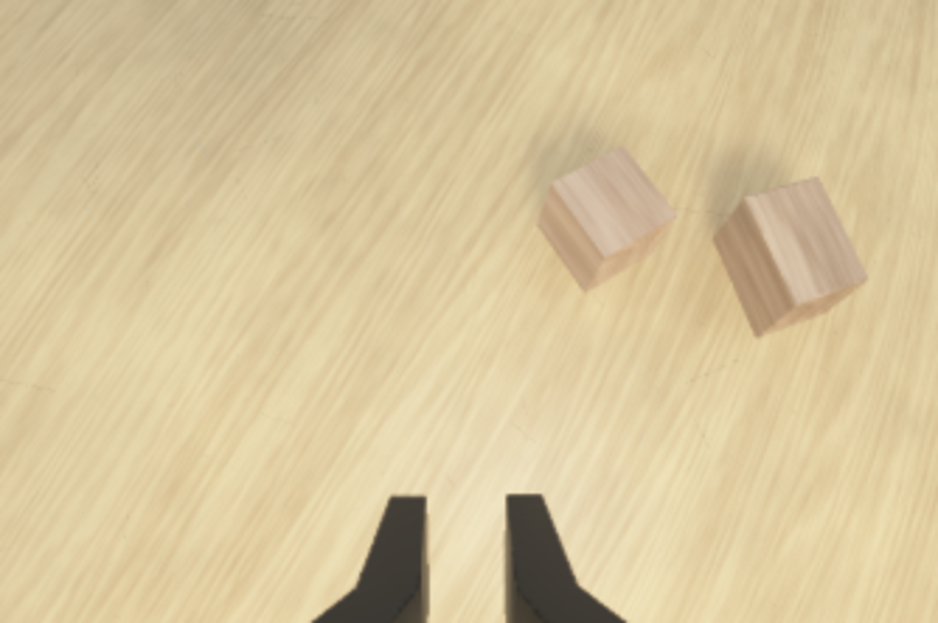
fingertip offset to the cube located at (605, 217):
2.2 inches to the right, 1.2 inches up, 8.0 inches forward
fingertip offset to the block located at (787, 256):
5.2 inches to the right, 0.6 inches up, 7.6 inches forward
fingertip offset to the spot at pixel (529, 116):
1.2 inches to the right, 2.8 inches up, 10.7 inches forward
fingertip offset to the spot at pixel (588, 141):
2.3 inches to the right, 2.4 inches up, 10.5 inches forward
